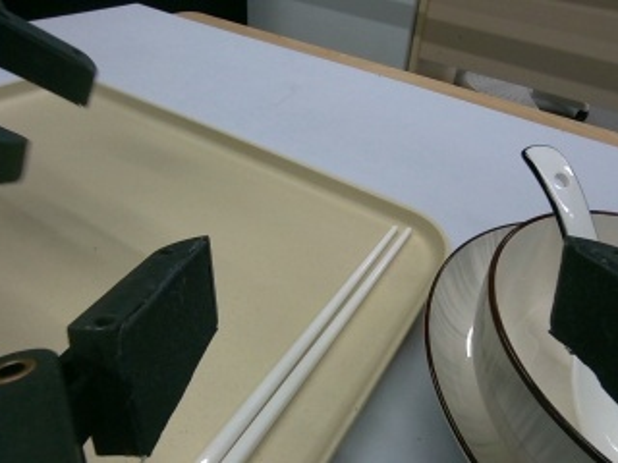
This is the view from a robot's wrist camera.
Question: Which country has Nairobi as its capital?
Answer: Nairobi is the capital of Kenya.

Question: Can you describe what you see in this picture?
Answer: Dark gripper fingers are above a white table that holds a beige tray with a pair of white chopsticks, beside a bowl and plate with a spoon.

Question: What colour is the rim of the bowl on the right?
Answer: The rim of the bowl is dark brown.

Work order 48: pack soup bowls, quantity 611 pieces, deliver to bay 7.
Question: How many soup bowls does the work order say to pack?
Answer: The work order says to pack 611 pieces.

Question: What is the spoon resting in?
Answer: In the bowl

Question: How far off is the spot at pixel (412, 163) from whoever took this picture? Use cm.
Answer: Approximately 31.7 centimetres

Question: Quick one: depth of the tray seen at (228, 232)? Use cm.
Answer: Approximately 24.5 centimetres

